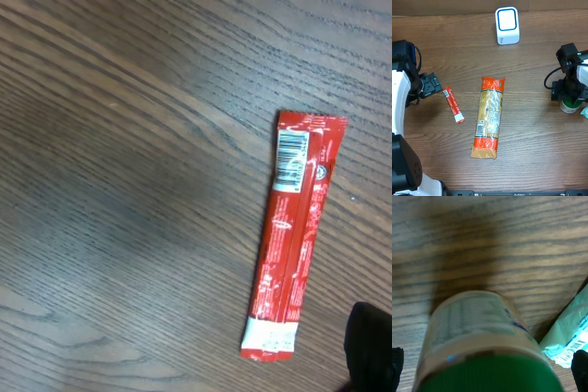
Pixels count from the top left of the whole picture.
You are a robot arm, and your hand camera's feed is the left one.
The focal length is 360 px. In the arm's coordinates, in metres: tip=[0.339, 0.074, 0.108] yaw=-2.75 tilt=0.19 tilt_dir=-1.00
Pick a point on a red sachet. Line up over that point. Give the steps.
Red sachet: pixel (295, 235)
Going straight down, the gripper lands at: (160, 200)
Offset right in the image ≈ 0.078 m
Offset up in the image ≈ -0.017 m
Image right, in the arm's axes = (cos(yaw), sin(yaw)) = (cos(-2.75), sin(-2.75)) = (-0.924, -0.382)
Image up, in the arm's axes = (-sin(yaw), cos(yaw)) = (0.382, -0.924)
Move = offset right × image right + offset up × image up = 0.078 × (-0.924, -0.382) + (-0.017) × (0.382, -0.924) = (-0.079, -0.014) m
Target = tip + move = (0.339, 0.074) + (-0.079, -0.014) = (0.260, 0.060) m
Distance to move = √((-0.079)² + (-0.014)²) = 0.080 m
Lined up already (within 0.02 m)? 0.080 ≥ 0.02, so no
